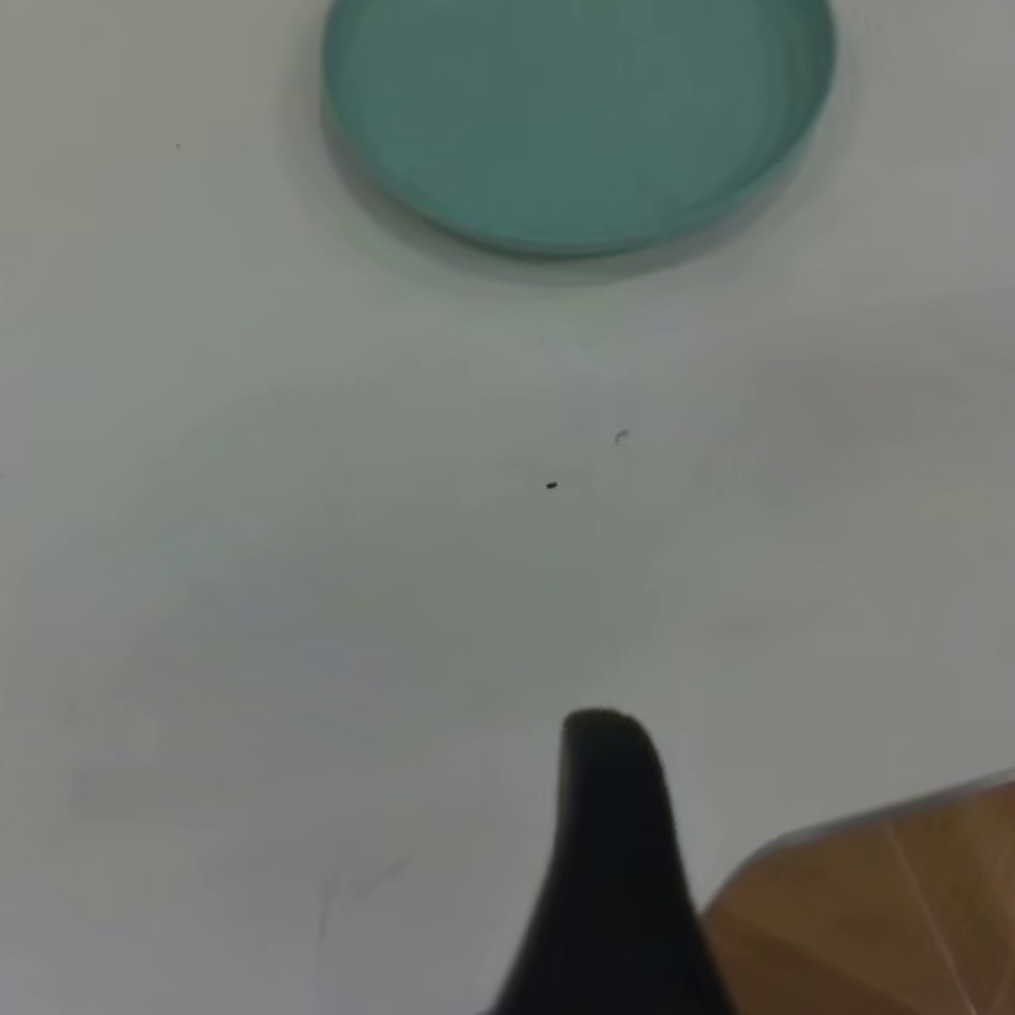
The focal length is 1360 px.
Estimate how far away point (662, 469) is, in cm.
46.9
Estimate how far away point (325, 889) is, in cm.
41.3
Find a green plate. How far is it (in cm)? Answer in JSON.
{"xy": [578, 85], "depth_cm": 54.1}
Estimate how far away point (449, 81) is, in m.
0.544
